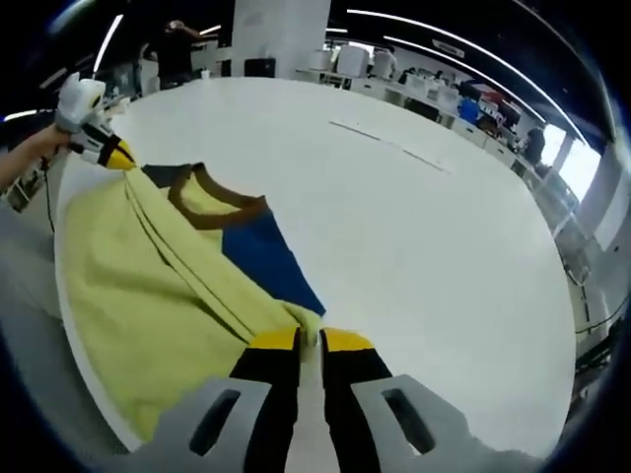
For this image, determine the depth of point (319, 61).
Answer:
Roughly 71.5 inches from the viewpoint.
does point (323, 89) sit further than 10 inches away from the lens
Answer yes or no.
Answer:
yes
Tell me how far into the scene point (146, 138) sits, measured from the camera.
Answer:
It's roughly 13.2 inches from the lens.
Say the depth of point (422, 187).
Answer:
Depth: 11.1 inches.
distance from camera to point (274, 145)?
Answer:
Roughly 12.2 inches from the viewpoint.
